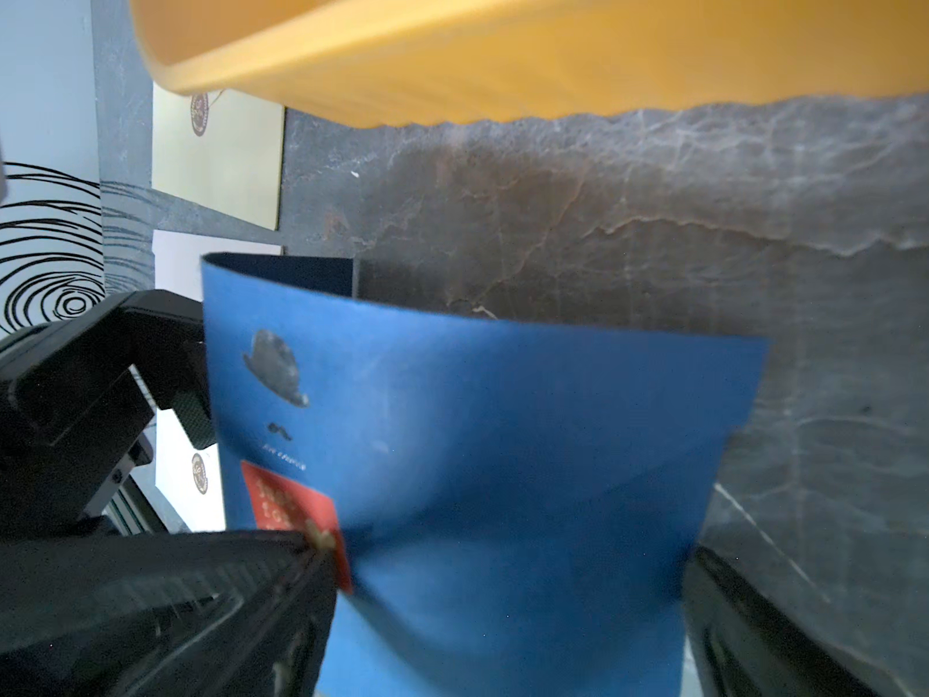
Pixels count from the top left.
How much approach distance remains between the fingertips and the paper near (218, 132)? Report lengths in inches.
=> 8.3 in ahead.
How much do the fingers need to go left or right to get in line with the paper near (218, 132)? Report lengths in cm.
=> My estimate is 18.4 cm to the left.
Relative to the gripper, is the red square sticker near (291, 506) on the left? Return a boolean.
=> True
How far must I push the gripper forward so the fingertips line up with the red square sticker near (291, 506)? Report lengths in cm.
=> Around 0.6 cm to go.
